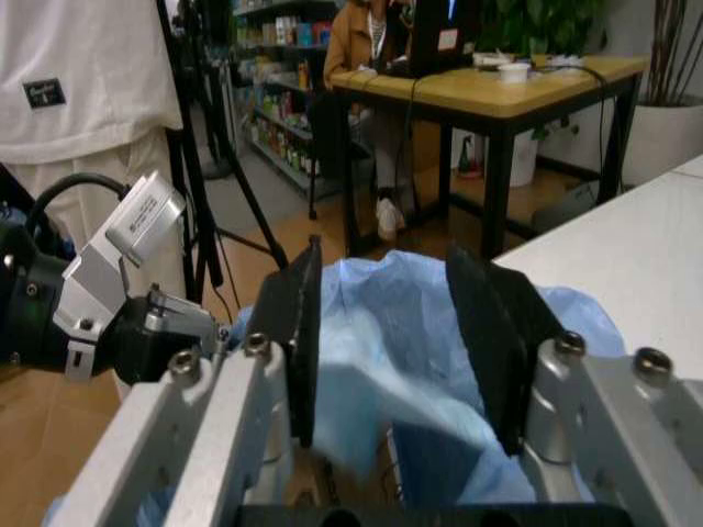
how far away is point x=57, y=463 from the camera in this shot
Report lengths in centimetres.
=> 119.1
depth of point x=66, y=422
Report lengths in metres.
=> 1.322
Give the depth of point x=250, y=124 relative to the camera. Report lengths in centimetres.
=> 398.6
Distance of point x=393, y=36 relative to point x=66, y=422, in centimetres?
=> 191.8
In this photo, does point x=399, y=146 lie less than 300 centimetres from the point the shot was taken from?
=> yes
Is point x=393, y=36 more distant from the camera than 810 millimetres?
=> yes
